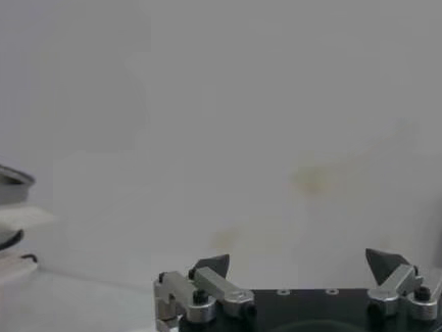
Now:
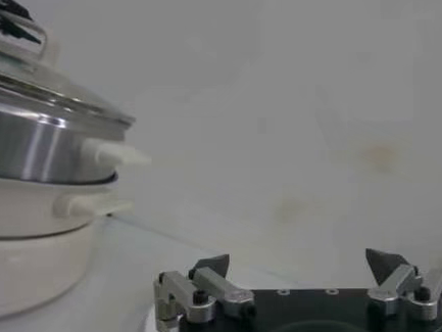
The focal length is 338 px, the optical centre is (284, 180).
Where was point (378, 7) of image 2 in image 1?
[294, 39]
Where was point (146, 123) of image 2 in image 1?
[70, 167]
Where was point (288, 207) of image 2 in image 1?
[224, 239]
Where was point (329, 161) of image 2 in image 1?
[261, 190]
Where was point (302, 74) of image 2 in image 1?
[226, 106]
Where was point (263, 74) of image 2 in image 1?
[188, 109]
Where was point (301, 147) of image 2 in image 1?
[232, 178]
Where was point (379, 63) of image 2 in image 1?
[300, 92]
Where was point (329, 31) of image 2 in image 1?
[249, 64]
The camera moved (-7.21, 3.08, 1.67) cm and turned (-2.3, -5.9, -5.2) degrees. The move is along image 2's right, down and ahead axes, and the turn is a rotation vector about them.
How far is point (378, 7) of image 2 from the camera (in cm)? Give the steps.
Same point in image 1: (294, 39)
Lens distortion: small
Corrected for the turn = (294, 39) rotated by (2.3, 5.9, 5.2) degrees = (343, 24)
Disparity in x = 343 - 378 = -35 px
Pixels from centre = 343 - 284 = 59 px
Depth = (focal length * move right - pixels from centre * move ahead) / disparity = (338 * (-7.21) - 59 * 1.67) / (-35) = (-2436.98 - 98.53) / (-35) = -2535.51 / (-35) = 72.4 cm
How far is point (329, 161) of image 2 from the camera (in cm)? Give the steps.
Same point in image 1: (261, 190)
Lens distortion: small
Corrected for the turn = (261, 190) rotated by (2.3, 5.9, 5.2) degrees = (296, 176)
Disparity in x = 296 - 329 = -33 px
Pixels from centre = 296 - 284 = 12 px
Depth = (focal length * move right - pixels from centre * move ahead) / disparity = (338 * (-7.21) - 12 * 1.67) / (-33) = (-2436.98 - 20.04) / (-33) = -2457.02 / (-33) = 74.5 cm
